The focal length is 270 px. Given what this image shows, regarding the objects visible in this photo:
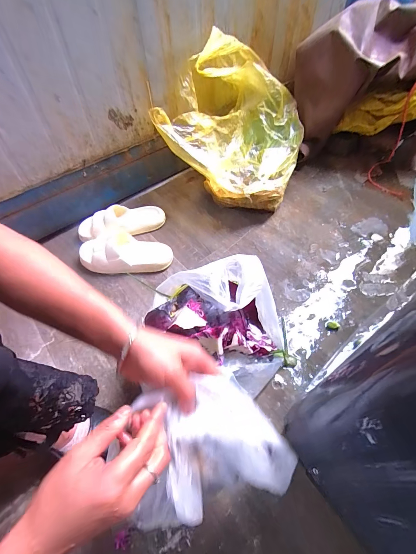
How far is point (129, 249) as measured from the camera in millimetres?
729

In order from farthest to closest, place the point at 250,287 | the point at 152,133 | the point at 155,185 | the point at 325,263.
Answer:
the point at 155,185, the point at 152,133, the point at 325,263, the point at 250,287

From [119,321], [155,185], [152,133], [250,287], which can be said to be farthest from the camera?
[155,185]

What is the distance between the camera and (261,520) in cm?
41.2

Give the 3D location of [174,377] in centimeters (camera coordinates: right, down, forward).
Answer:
(-3.4, 10.3, 27.8)

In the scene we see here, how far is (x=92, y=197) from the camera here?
2.586 feet

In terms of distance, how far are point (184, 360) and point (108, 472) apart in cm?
11.7

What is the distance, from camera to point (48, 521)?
204 mm

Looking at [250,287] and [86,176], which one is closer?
[250,287]

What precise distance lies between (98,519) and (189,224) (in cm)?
70.1

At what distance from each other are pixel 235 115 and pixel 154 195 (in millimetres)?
359

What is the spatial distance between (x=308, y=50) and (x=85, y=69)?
698 millimetres

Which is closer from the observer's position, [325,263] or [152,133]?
[325,263]

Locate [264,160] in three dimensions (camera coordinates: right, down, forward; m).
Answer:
(0.167, -0.344, 0.803)

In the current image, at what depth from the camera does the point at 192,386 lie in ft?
0.945

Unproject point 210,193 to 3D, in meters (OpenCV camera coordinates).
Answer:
(0.007, -0.259, 0.841)

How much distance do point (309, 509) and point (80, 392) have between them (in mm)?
403

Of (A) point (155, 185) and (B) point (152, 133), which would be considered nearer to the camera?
(B) point (152, 133)

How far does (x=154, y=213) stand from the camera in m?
0.802

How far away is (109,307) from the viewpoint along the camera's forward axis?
293mm

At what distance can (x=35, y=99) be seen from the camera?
0.561m

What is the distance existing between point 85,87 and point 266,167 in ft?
1.605

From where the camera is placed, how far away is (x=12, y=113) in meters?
0.550
